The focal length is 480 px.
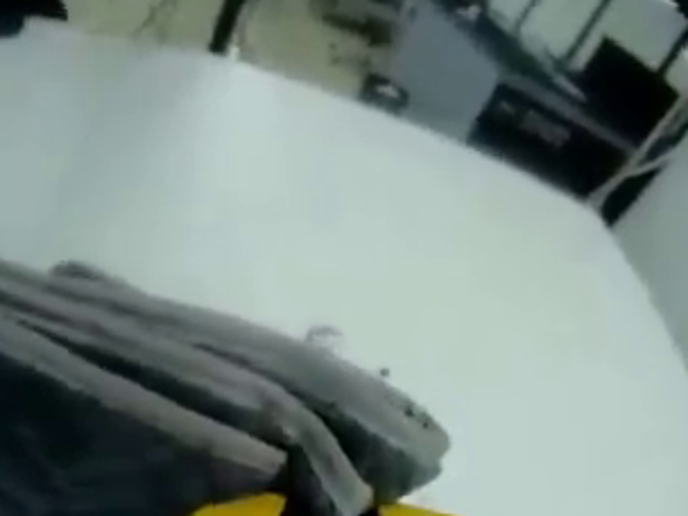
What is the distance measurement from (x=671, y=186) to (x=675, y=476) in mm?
2238

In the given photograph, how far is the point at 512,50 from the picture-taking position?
7.248ft

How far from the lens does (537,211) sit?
2.421 feet

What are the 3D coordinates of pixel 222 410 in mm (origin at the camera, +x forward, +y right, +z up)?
(107, -28, -36)

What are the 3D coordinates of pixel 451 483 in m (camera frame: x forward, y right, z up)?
(0.309, 0.078, -0.158)

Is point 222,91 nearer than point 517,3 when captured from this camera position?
Yes

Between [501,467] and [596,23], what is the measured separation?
4.505m

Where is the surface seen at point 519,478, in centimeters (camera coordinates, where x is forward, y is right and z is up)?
(33.6, 14.2, -17.3)

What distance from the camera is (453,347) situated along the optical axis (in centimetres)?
41.2

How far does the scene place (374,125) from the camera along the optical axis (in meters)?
0.673

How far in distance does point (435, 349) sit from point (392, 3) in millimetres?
3973

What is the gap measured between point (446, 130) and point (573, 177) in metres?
0.766

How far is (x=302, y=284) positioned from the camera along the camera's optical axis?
384 millimetres

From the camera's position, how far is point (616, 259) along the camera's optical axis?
794 millimetres

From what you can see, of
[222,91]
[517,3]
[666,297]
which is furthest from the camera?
[517,3]

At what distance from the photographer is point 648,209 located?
2.226 metres

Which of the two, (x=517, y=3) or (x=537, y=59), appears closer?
(x=537, y=59)

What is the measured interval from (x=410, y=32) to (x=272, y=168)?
250.8 cm

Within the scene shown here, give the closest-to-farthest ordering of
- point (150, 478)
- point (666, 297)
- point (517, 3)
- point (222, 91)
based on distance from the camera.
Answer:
point (150, 478) → point (222, 91) → point (666, 297) → point (517, 3)

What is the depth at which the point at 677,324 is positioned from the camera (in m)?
2.035

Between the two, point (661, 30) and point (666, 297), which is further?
point (661, 30)

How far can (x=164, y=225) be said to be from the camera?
36.1 cm

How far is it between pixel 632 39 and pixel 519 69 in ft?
7.307
